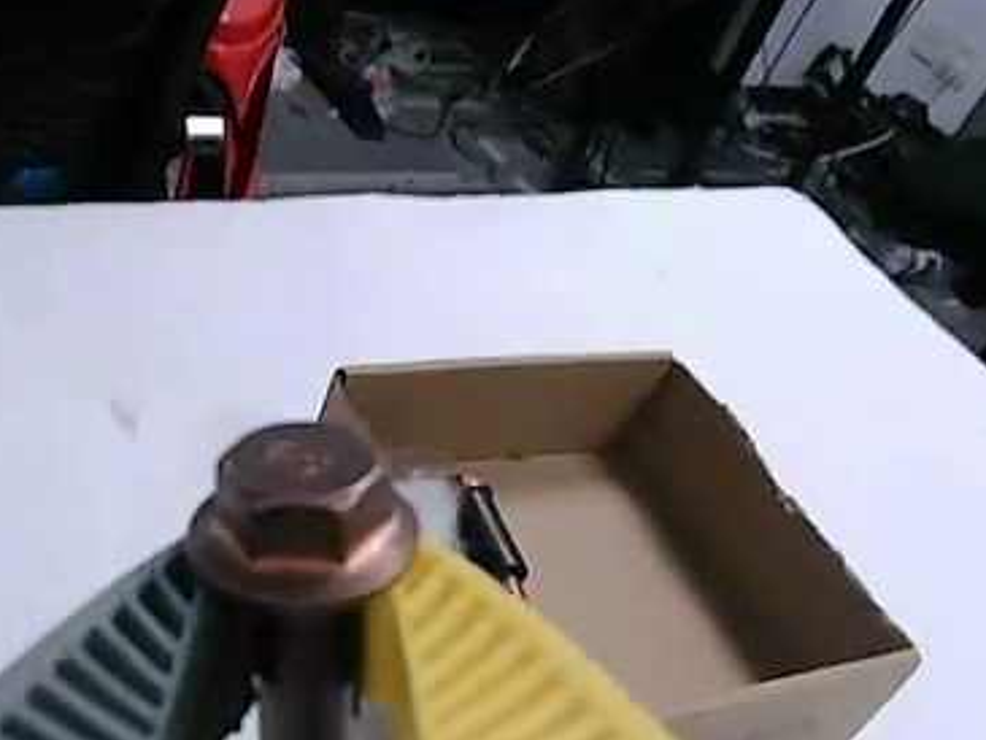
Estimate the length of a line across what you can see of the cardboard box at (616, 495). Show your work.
Actual size ~ 17.3 cm
Edge pixels: (475, 365), (865, 723)
Size in the image = sqrt((865 - 475)**2 + (723 - 365)**2) = 529 px
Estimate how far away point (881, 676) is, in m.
0.39
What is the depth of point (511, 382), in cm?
44.4
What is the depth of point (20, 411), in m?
0.43
